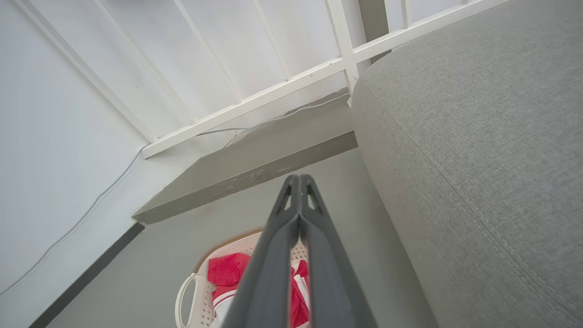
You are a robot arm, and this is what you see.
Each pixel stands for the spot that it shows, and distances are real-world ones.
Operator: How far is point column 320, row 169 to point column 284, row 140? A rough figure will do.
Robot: about 191 mm
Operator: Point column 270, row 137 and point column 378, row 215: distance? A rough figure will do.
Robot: about 531 mm
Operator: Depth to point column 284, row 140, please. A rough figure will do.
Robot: about 854 mm
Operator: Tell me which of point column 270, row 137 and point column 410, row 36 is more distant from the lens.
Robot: point column 270, row 137
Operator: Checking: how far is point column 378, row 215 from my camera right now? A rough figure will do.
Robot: about 548 mm
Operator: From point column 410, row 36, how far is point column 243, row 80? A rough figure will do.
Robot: about 651 mm
